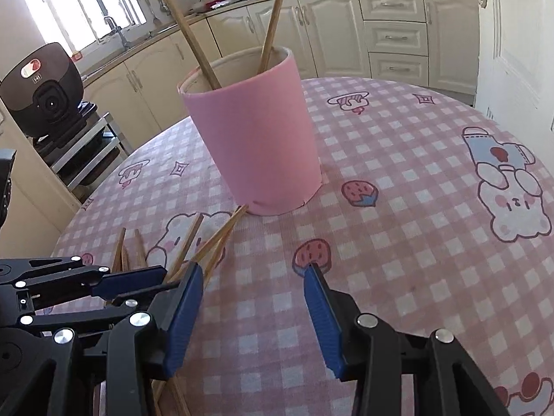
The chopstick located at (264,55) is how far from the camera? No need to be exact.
17 centimeters
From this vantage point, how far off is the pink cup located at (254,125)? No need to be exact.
15 centimeters
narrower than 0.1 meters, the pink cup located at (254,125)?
Yes
